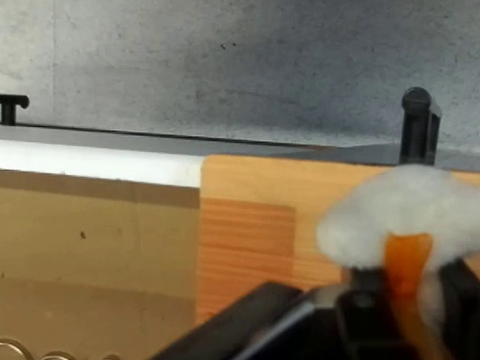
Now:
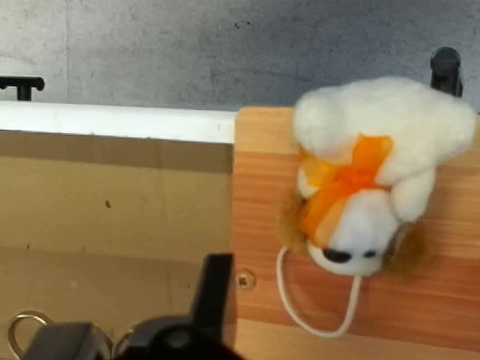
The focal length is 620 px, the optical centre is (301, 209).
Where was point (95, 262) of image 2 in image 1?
[69, 291]
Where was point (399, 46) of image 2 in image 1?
[382, 71]
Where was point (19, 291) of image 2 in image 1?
out of view
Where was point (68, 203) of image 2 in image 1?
[43, 233]
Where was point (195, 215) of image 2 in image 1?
[168, 249]
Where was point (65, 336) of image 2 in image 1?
on the gripper
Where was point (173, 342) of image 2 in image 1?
on the gripper
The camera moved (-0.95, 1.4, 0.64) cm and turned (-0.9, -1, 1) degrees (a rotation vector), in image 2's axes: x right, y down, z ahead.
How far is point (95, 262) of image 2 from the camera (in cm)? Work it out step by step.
In image 1: (69, 291)
Lens distortion: small
With the camera's turn undone = (69, 291) rotated by (0.9, 1, -1) degrees = (83, 285)
Parallax in y = 285 - 262 = 23 px
Pixels from centre = 285 - 209 = 76 px
Depth = (focal length * move down - pixels from centre * move ahead) / parallax = (620 * 1.4 - 76 * 0.64) / 23 = (868 - 48.64) / 23 = 819.36 / 23 = 35.6 cm
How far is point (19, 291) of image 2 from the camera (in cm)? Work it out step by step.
In image 1: out of view, so can't triangulate
Depth ~ 38.2 cm
